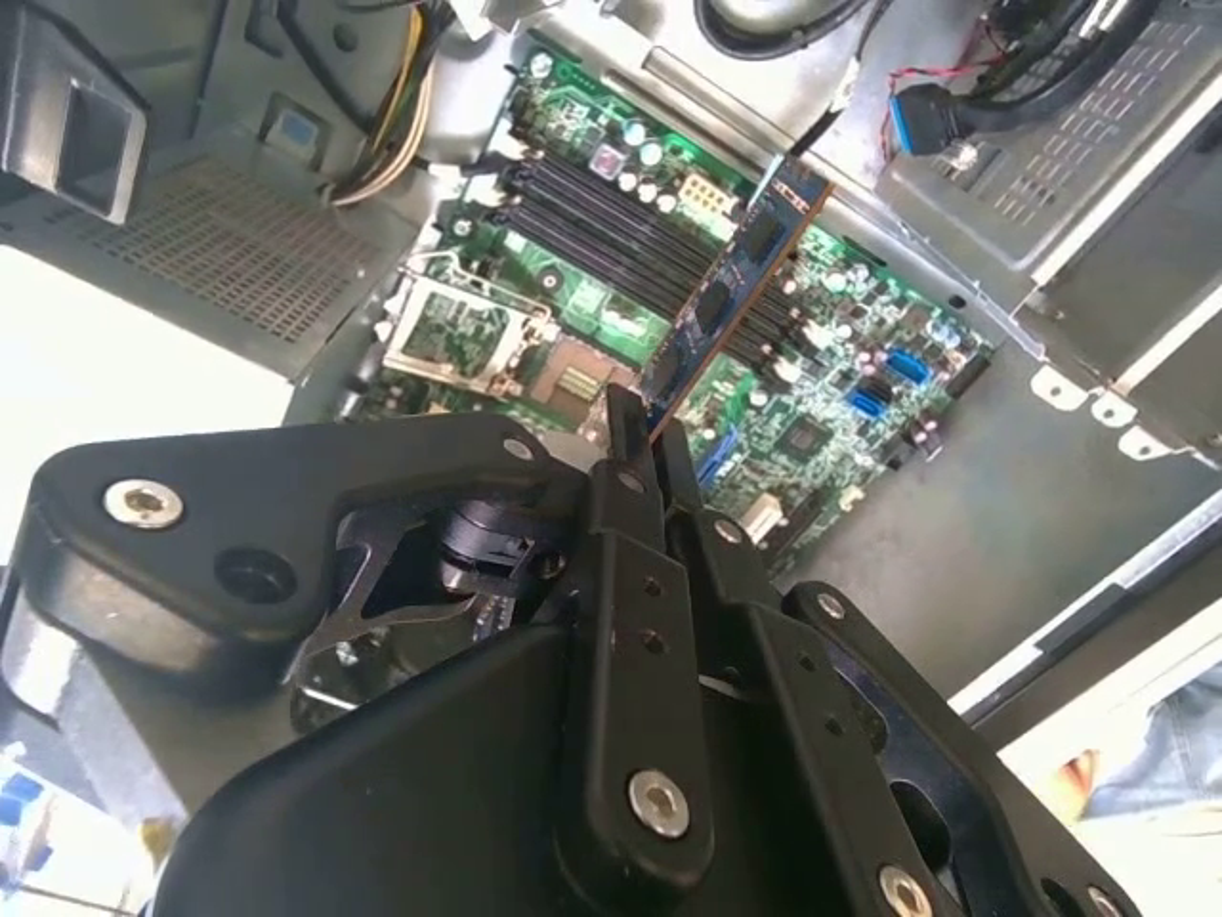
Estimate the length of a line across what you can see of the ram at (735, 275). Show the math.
Actual size ≈ 5.1 cm
Endpoints: (650, 404), (806, 171)
Size in pixels = √((806 − 650)² + (404 − 171)²) = 280 px
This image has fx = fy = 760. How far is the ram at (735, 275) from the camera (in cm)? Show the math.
Distance = focal length × actual size / size in pixels = 760 × 5.1 / 280 = 13.8 cm
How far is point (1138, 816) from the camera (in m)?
0.90
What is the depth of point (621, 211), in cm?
31.1
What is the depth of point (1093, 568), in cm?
25.9
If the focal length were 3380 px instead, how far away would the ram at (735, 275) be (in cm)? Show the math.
Distance = focal length × actual size / size in pixels = 3380 × 5.1 / 280 = 61.6 cm
